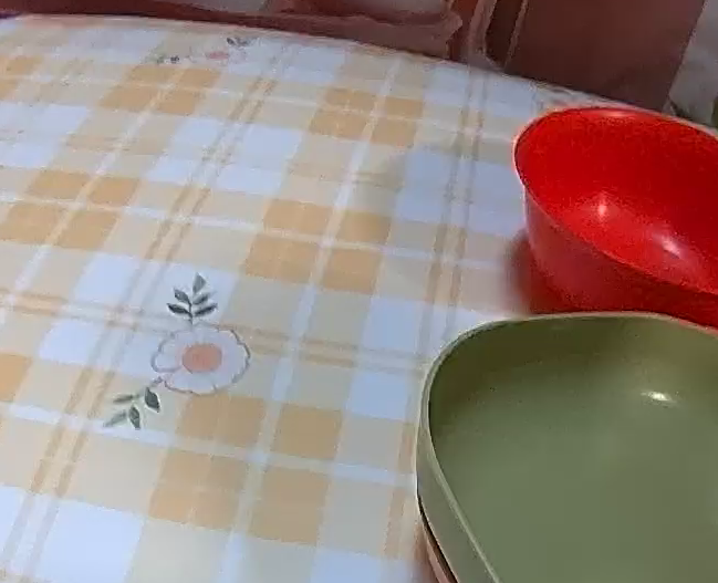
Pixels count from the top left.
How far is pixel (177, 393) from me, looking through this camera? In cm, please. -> roughly 26.0 centimeters
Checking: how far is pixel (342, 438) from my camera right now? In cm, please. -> roughly 25.1 centimeters
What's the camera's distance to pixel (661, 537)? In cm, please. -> roughly 20.7 centimeters
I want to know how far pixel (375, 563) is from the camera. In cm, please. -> roughly 21.8 centimeters
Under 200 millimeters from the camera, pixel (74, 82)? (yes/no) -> no
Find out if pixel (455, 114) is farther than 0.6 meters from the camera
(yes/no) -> no
